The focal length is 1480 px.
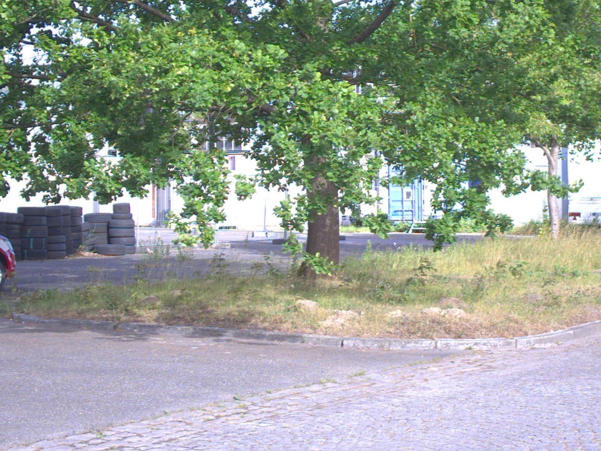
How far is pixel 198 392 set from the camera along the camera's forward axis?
37.9 ft

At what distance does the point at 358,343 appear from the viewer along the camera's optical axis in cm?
1514

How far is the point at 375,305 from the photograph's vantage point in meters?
16.6

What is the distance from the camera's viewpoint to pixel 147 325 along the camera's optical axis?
16.5 metres

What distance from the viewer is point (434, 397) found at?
1174cm

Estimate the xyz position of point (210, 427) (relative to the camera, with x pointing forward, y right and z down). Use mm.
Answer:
(10128, -615, 1366)

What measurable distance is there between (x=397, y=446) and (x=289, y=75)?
7413mm

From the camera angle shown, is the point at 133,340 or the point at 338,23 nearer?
the point at 133,340

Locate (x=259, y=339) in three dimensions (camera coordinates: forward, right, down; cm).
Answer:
(1575, -43, 120)

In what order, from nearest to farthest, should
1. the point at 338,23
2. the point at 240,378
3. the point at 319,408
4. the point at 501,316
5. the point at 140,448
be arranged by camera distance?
the point at 140,448 → the point at 319,408 → the point at 240,378 → the point at 501,316 → the point at 338,23

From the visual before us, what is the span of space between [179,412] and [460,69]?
832 centimetres

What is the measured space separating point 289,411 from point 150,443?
1651 mm

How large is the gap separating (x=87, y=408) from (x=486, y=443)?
301 centimetres

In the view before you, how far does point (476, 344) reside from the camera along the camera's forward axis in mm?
15147

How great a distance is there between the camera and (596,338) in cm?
1641

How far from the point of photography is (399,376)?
1307 centimetres

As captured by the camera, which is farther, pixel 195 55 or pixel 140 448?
pixel 195 55

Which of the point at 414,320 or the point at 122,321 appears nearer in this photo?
the point at 414,320

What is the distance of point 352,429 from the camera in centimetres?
989

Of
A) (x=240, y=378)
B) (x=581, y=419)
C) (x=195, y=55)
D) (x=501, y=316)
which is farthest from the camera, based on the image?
(x=501, y=316)

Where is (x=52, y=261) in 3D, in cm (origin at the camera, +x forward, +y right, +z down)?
(3086, -516, 75)

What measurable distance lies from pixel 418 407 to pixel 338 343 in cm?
436

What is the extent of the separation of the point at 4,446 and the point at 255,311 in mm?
7629
